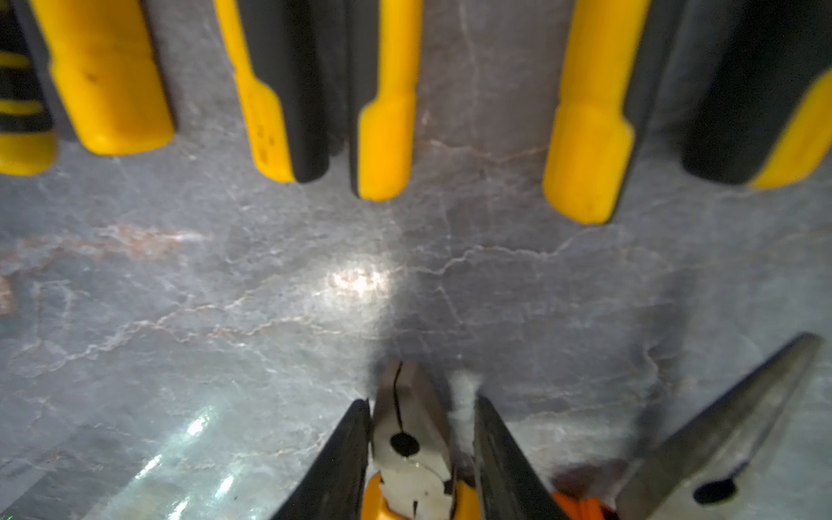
With respect to the gripper tips, the lateral displacement of the pliers seen at (700, 473) is 2.6 in right.
The pliers seen at (700, 473) is at a depth of 2.7 in.
